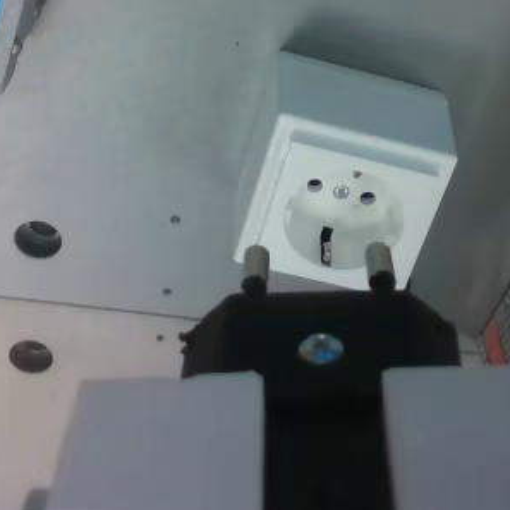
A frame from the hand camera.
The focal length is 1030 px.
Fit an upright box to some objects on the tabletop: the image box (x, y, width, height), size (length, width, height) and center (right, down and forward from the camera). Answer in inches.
- white power socket: [235, 52, 222, 236]; [2.5, 2.5, 2.0]; [1.1, -1.2, 14.2] in

